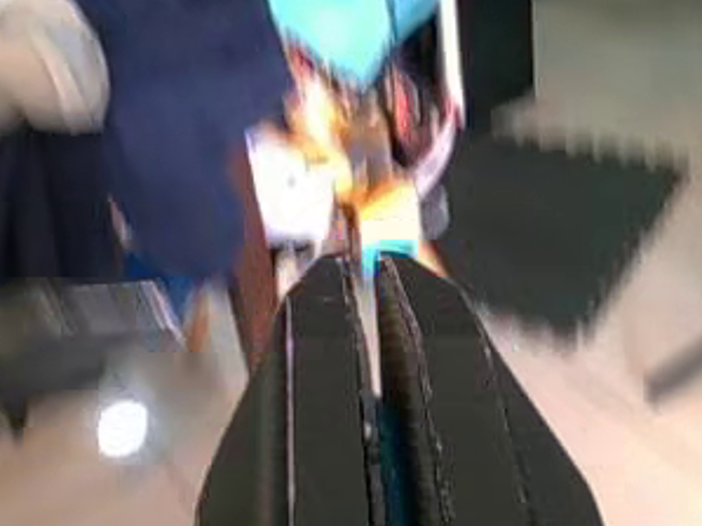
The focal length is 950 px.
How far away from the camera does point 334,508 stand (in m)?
0.074

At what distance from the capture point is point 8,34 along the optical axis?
664 mm

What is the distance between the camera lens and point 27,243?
69.1 cm

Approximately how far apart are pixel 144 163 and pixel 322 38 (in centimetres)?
30.1

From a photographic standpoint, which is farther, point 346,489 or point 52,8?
point 52,8

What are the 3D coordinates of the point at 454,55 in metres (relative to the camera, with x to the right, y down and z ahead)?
(0.110, -0.224, 1.004)

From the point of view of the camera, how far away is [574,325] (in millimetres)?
1267

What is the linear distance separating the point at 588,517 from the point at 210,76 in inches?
27.73

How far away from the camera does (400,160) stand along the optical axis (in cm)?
99.8

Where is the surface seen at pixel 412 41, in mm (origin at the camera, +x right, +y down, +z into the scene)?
(67, -248, 1036)

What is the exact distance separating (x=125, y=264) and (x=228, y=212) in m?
0.098

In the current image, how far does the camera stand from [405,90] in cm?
99.1

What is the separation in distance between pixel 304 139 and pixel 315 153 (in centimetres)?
2.0

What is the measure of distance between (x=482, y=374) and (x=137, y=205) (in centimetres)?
69.1

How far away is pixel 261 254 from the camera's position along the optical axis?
880 millimetres

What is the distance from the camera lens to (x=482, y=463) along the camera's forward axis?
7.8cm

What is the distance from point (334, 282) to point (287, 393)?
2.1cm

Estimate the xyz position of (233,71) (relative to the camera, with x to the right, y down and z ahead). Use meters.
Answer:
(-0.098, -0.158, 0.762)

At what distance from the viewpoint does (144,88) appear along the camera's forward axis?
0.726 metres
